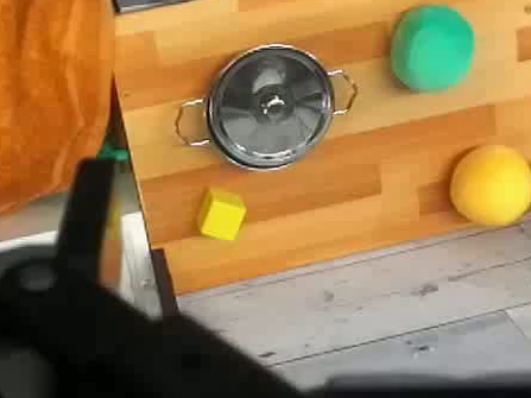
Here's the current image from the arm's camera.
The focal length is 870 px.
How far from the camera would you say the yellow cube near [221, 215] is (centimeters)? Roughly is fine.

70 centimeters

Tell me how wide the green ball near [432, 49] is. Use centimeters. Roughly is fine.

7 centimeters

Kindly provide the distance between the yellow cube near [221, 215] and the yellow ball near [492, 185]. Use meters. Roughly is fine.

0.23 meters

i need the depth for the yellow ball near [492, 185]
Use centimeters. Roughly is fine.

72 centimeters

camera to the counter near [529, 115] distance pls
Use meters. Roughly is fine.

0.74 meters

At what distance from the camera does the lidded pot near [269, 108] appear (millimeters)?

681 millimeters

